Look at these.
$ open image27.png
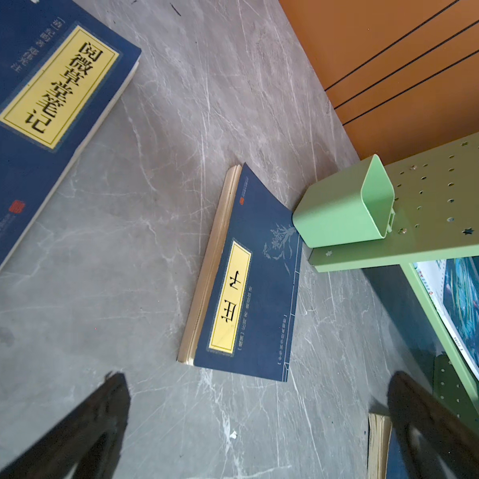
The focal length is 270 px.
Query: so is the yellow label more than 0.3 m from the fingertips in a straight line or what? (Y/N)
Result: N
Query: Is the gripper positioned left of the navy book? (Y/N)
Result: N
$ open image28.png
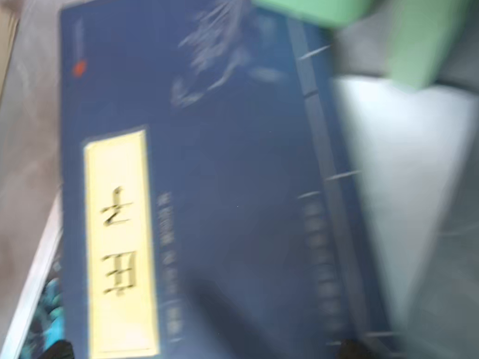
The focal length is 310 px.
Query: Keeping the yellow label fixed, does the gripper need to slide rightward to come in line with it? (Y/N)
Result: N
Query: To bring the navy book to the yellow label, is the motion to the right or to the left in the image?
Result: left
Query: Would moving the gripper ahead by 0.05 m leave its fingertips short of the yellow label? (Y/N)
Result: N
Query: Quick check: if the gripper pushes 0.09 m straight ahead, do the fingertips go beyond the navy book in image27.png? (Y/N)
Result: N
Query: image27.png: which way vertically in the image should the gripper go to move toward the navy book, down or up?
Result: up
